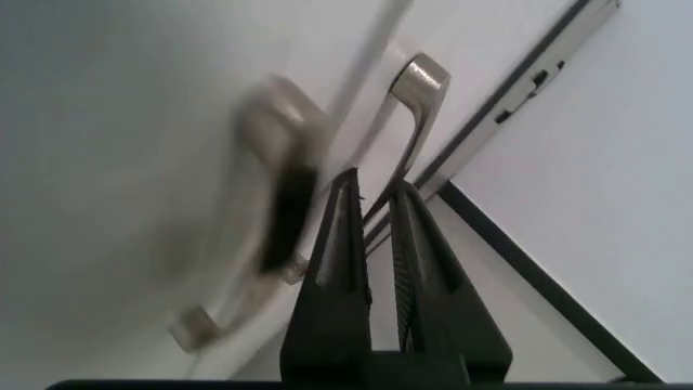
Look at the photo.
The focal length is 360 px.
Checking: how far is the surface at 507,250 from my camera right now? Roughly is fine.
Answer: 0.82 meters
